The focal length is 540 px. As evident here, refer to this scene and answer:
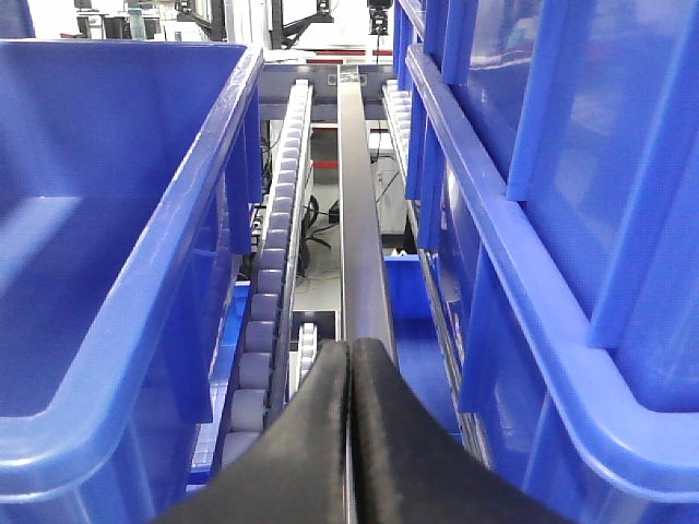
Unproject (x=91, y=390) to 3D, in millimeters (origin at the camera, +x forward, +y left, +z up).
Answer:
(161, 76, -43)

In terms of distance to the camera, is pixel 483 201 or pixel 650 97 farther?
pixel 483 201

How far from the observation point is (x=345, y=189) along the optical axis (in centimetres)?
58.9

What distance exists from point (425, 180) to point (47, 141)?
0.395m

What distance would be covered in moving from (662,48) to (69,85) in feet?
1.768

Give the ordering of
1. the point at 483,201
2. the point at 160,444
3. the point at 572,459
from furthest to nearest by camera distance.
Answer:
the point at 483,201 > the point at 160,444 > the point at 572,459

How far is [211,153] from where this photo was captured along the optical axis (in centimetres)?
31.2

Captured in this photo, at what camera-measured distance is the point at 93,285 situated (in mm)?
466

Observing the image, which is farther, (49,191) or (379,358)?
(49,191)

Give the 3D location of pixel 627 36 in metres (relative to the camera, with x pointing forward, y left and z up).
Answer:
(0.168, -0.086, 0.064)

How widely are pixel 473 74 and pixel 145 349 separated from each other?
0.909 feet

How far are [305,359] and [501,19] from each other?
35.31 inches

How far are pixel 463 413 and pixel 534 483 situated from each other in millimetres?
143

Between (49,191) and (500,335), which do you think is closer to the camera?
(500,335)

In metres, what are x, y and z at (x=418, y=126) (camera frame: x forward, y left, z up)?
(0.553, -0.072, 0.121)

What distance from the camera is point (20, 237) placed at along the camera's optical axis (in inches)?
21.02

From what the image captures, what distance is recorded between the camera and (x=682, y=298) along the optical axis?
14.1 cm

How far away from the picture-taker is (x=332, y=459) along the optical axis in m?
0.072

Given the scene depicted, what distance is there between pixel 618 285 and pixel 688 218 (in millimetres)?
30

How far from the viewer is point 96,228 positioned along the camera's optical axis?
547 millimetres

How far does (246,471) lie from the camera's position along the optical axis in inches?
2.72

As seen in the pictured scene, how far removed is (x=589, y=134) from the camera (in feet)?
0.637

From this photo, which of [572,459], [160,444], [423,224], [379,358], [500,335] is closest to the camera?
[379,358]
